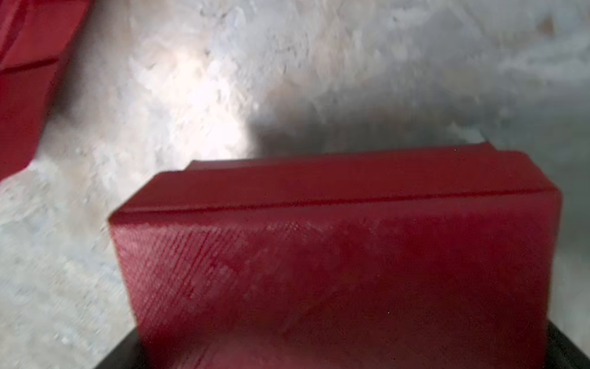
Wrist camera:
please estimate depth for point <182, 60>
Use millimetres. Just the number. 117
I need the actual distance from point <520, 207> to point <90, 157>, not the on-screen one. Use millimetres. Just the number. 130
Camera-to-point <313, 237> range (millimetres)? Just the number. 75
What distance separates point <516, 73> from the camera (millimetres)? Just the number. 93
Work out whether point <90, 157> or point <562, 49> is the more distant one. point <90, 157>
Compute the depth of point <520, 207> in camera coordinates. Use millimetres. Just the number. 67
